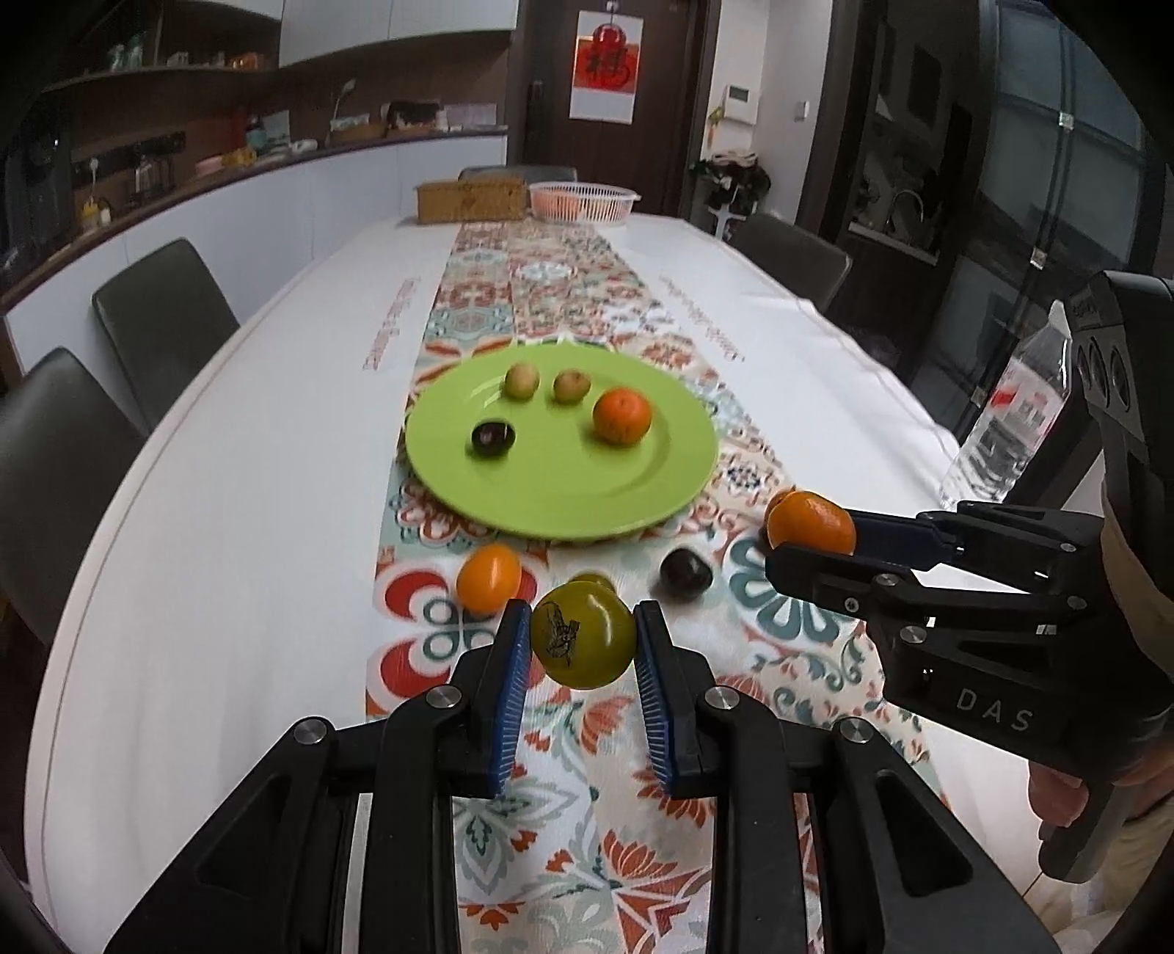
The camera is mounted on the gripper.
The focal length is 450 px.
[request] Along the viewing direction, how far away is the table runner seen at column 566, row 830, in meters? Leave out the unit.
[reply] 0.151
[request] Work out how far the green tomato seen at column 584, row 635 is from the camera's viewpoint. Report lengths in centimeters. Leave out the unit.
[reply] 10.6
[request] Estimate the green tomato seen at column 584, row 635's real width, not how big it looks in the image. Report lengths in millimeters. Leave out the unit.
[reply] 26
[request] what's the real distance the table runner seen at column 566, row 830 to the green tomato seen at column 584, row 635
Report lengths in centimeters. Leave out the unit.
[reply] 11.5
